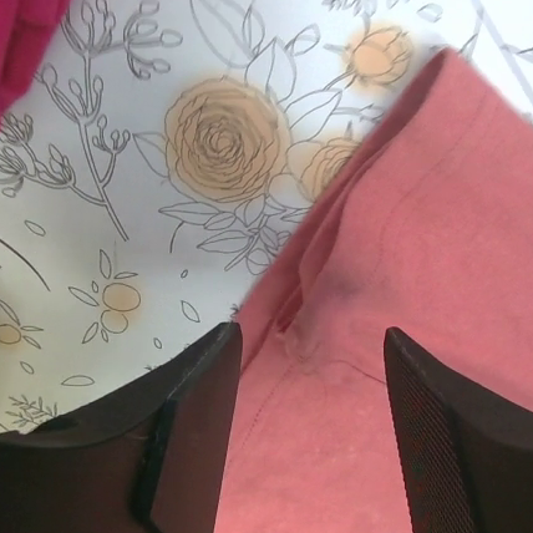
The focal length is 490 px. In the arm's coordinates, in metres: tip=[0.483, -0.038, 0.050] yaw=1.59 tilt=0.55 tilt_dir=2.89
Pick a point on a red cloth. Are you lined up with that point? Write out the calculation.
Red cloth: pixel (460, 232)
Going straight down, the gripper lands at: (295, 296)
Error right in the picture: about 0.060 m
Error up in the picture: about 0.023 m
Picture right, in the arm's axes = (cos(yaw), sin(yaw)) = (cos(1.59), sin(1.59)) = (-0.019, 1.000)
Picture up, in the arm's axes = (-sin(yaw), cos(yaw)) = (-1.000, -0.019)
Move = error right * picture right + error up * picture up = 0.060 * (-0.019, 1.000) + 0.023 * (-1.000, -0.019) = (-0.024, 0.060) m
Target = tip + move = (0.483, -0.038) + (-0.024, 0.060) = (0.459, 0.022) m
Distance to move = sqrt((-0.024)^2 + 0.060^2) = 0.065 m
Lined up (within 0.02 m)? 0.065 >= 0.02, so no
